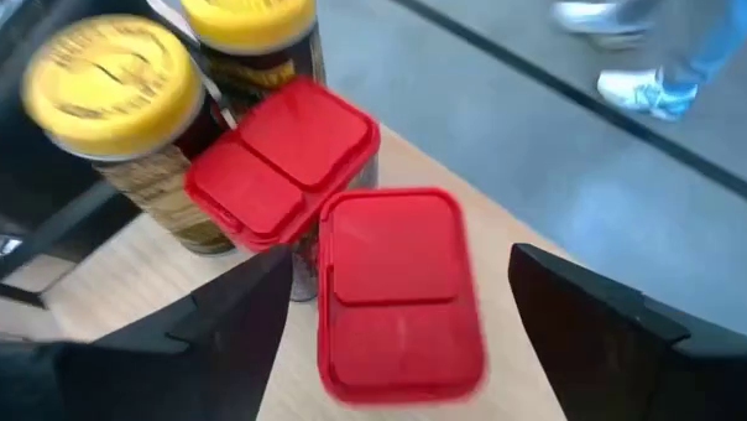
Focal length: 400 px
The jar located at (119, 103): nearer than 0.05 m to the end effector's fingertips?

No.

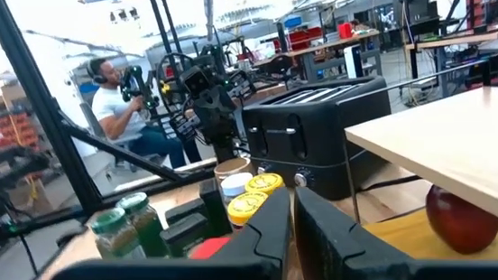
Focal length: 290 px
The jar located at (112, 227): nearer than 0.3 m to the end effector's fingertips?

No.

